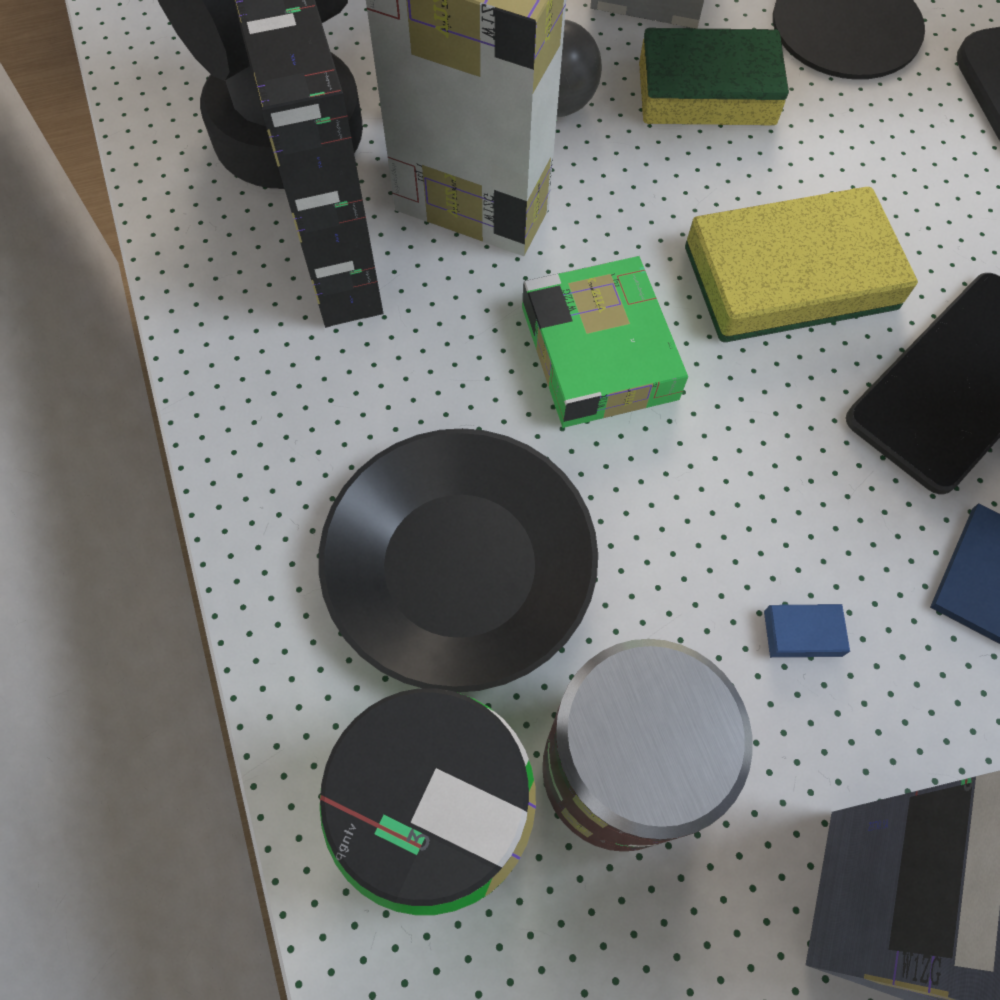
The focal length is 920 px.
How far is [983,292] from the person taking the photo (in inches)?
21.52

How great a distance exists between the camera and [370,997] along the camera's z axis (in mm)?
405

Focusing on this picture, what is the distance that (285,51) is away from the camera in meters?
0.404

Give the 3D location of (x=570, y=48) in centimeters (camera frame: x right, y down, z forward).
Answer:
(4.3, -27.4, 56.0)

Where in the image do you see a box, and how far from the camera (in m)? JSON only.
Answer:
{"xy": [313, 152], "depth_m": 0.420}

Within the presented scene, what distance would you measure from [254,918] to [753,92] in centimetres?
87.7

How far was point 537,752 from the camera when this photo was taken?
1.468 ft

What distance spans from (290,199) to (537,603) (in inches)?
9.13

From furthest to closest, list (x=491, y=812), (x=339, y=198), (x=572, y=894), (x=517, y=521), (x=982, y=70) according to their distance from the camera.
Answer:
(x=982, y=70), (x=517, y=521), (x=339, y=198), (x=572, y=894), (x=491, y=812)

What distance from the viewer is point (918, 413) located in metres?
0.514

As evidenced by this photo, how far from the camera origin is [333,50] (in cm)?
63.1

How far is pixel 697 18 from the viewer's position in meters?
0.634

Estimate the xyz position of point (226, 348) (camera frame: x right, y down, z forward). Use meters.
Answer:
(-0.159, -0.088, 0.536)

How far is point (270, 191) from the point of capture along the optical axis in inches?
22.92

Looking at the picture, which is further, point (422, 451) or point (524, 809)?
point (422, 451)

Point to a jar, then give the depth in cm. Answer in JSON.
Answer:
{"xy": [427, 801], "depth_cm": 32.7}

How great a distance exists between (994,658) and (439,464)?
0.302m

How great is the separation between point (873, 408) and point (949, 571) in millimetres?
99

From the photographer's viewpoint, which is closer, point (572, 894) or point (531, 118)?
point (572, 894)
